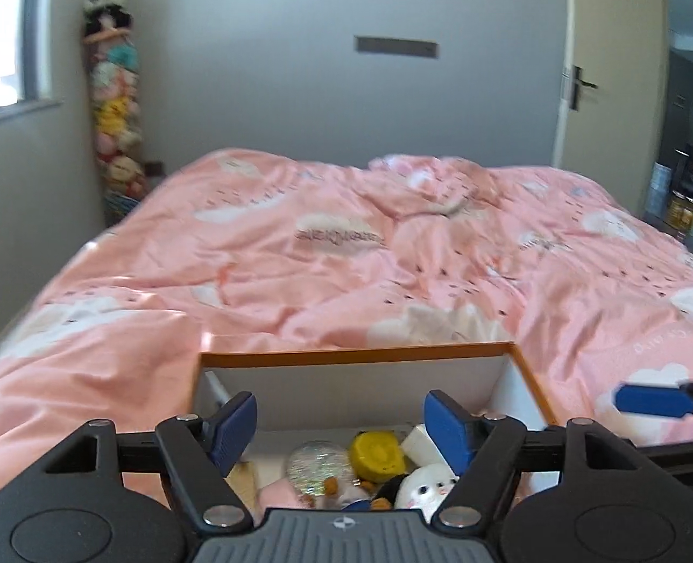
- I'm trying to tell which is farther from the camera, the white plush toy at (x=427, y=485) or pixel (x=232, y=160).
Options: pixel (x=232, y=160) | the white plush toy at (x=427, y=485)
- pixel (x=232, y=160)
- Could you figure out which of the door at (x=603, y=68) and the glittery ball at (x=313, y=468) is farther away?
Options: the glittery ball | the door
- the door
- Is the camera closer to the pink duvet at (x=394, y=267) than to the orange-rimmed cardboard box at (x=357, y=356)?
Options: Yes | No
- No
- What distance is pixel (x=593, y=198) from the camera at?
Options: 1177 mm | 1815 mm | 495 mm | 763 mm
- 1177 mm
- Guess how far the yellow round case at (x=376, y=452) is from the lens.
Options: 112 mm | 353 mm | 241 mm | 165 mm
- 353 mm
- depth check: pixel (x=10, y=220) beyond pixel (x=121, y=173)?
Options: No | Yes
- No
